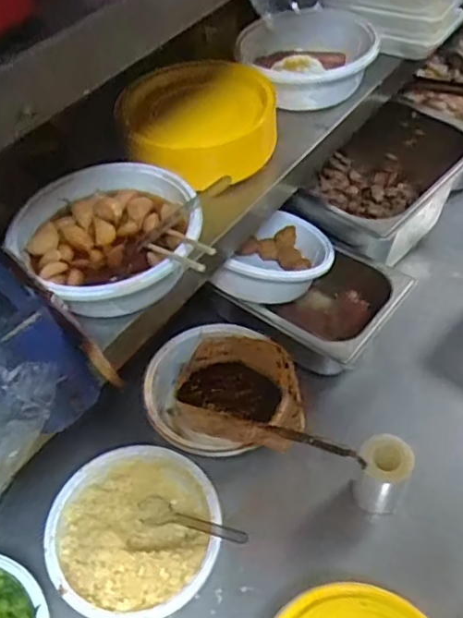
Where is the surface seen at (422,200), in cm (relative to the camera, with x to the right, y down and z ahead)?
(24.8, -14.0, 78.7)

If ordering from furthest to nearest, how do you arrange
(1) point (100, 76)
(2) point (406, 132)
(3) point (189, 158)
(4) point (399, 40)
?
(2) point (406, 132)
(4) point (399, 40)
(3) point (189, 158)
(1) point (100, 76)

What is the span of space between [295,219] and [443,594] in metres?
0.465

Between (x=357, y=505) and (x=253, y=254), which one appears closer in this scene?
(x=357, y=505)

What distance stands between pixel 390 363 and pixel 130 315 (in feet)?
1.185

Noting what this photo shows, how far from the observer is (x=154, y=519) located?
637 mm

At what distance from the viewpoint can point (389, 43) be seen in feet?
2.475

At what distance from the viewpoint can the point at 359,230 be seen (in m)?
0.764

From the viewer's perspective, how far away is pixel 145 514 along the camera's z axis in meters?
0.644

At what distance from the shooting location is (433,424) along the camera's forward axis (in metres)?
0.706

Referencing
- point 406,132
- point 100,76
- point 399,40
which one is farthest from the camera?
point 406,132

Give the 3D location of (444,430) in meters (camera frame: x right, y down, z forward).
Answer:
(0.247, 0.140, 0.703)

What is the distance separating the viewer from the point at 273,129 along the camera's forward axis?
0.639 meters

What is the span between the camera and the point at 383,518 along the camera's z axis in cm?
66.6

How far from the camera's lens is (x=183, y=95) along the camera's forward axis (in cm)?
65.3

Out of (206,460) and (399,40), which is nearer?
(206,460)

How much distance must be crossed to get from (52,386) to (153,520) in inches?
11.52

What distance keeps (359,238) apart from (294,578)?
1.345 feet

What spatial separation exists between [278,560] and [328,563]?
0.176 ft

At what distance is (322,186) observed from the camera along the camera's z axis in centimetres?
99.1

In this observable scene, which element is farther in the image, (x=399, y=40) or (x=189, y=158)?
(x=399, y=40)

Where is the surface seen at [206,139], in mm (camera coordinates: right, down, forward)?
(-27, -181, 644)

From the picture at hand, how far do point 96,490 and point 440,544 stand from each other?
1.223ft
